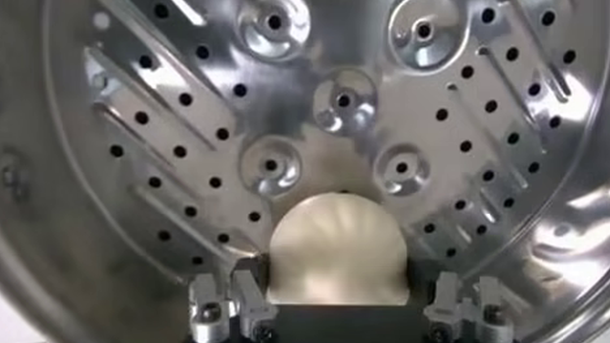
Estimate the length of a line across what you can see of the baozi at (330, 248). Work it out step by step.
Real size ≈ 7.5 cm
Opposite edges: (270, 248), (407, 248)
Size in pixels = 407 - 270 = 137 px
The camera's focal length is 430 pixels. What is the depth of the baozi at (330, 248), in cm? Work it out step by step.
Distance from the camera = focal length × real size / size in pixels = 430 × 7.5 / 137 = 23.5 cm
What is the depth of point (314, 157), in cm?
23.2
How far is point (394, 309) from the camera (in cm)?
16.4
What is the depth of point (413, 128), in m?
0.230
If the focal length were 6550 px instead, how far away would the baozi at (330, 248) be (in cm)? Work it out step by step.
Distance from the camera = focal length × real size / size in pixels = 6550 × 7.5 / 137 = 358.6 cm
